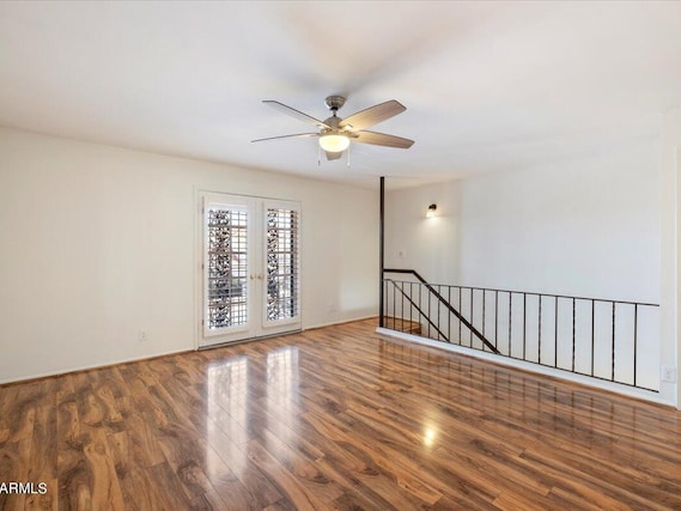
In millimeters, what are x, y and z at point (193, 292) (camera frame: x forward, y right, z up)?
(4671, -2022, -510)

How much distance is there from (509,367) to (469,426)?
1.65 meters

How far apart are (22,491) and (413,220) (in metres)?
6.11

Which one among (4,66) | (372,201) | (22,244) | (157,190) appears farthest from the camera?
(372,201)

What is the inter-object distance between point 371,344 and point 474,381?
1707 millimetres

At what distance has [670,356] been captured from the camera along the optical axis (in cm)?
288

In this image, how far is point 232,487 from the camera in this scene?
196 cm

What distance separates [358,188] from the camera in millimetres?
6661

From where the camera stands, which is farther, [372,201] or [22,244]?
[372,201]

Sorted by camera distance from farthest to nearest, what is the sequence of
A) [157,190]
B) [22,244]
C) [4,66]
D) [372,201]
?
[372,201], [157,190], [22,244], [4,66]

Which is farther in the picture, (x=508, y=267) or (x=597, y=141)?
(x=508, y=267)

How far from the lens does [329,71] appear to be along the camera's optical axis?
2.30m

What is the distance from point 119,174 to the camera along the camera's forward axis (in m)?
4.08

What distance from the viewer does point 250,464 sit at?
7.10ft

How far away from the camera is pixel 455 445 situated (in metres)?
2.36

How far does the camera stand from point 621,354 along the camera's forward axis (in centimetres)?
419

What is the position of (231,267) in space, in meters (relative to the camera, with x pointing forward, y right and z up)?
(4.94, -1.58, -0.17)

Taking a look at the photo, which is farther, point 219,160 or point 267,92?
point 219,160

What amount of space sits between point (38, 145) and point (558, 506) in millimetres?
5345

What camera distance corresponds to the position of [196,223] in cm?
467

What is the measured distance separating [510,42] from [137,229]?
4272 millimetres

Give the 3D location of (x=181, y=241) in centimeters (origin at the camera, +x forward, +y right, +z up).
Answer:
(457, -214, 19)

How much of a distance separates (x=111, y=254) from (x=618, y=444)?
16.9ft
